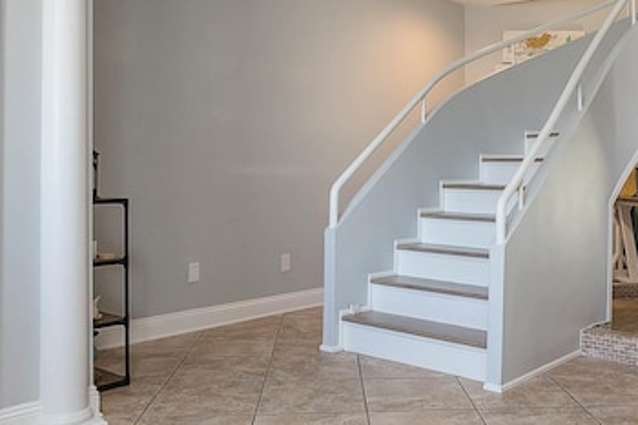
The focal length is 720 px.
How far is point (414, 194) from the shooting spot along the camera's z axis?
4644 mm

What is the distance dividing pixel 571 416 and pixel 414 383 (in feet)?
2.52

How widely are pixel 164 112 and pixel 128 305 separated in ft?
3.82

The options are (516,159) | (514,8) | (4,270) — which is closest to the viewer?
(4,270)

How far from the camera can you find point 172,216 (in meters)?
4.48

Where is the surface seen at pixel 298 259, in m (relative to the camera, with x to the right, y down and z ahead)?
(-0.14, 0.34, 5.29)

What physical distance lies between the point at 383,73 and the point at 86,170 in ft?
11.3

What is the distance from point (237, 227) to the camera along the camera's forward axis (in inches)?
191

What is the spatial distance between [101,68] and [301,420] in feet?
7.51

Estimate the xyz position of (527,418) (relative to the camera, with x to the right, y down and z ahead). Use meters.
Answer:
(0.87, 0.85, 2.94)

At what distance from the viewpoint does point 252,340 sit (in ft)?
14.3

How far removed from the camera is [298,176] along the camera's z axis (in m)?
5.26

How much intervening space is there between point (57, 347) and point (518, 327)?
2013 millimetres

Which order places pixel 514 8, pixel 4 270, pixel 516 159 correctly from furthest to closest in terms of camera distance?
pixel 514 8, pixel 516 159, pixel 4 270

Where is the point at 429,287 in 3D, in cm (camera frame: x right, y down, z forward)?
(63, 42, 405)

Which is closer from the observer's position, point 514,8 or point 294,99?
point 294,99

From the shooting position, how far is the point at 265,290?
199 inches

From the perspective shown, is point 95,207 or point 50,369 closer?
point 50,369

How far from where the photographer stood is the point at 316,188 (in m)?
5.41

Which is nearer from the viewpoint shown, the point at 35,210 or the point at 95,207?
the point at 35,210

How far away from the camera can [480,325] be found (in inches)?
148

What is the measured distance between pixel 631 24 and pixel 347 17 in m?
2.15

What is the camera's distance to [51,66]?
9.34 feet
